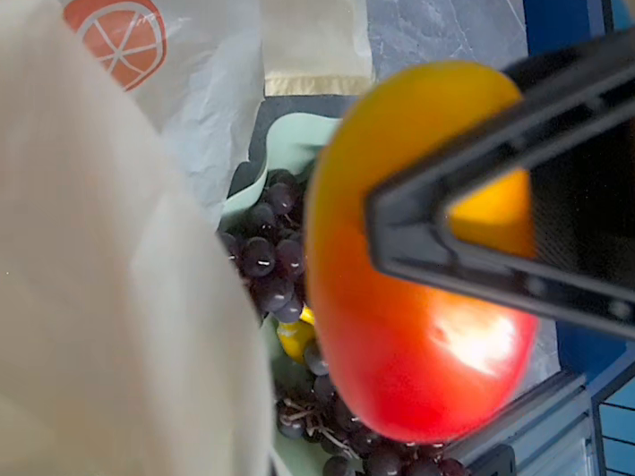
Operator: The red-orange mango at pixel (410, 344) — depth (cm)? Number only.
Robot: 13.2
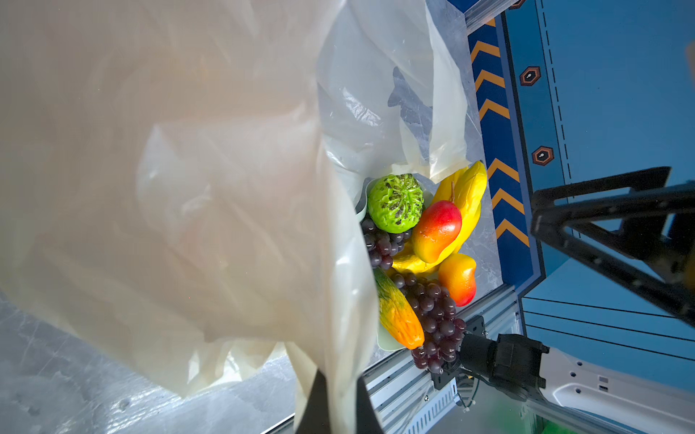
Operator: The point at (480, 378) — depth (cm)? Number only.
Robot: 42.5
